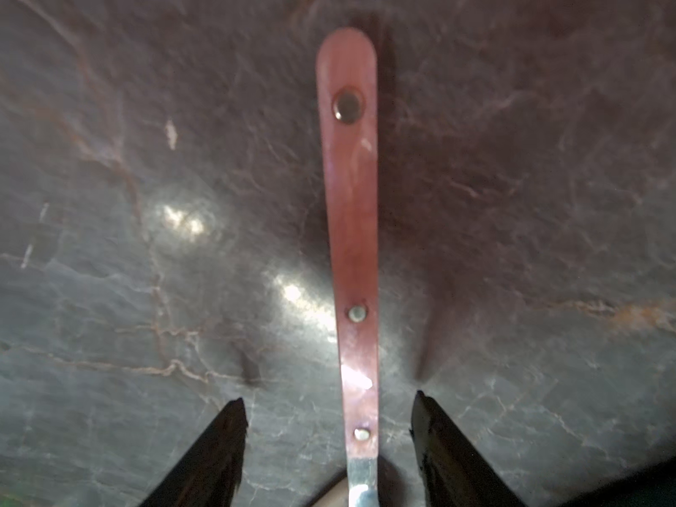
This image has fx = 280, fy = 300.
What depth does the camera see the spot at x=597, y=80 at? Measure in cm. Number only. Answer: 6
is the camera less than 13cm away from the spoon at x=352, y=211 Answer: yes
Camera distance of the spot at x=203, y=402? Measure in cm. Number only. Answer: 11
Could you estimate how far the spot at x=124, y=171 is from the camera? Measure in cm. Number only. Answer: 7
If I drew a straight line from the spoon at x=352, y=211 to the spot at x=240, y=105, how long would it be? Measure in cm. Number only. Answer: 3
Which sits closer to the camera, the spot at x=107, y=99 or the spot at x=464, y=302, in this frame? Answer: spot at x=107, y=99
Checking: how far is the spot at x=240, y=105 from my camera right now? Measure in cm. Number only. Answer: 6
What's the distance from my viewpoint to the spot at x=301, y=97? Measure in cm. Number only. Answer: 6
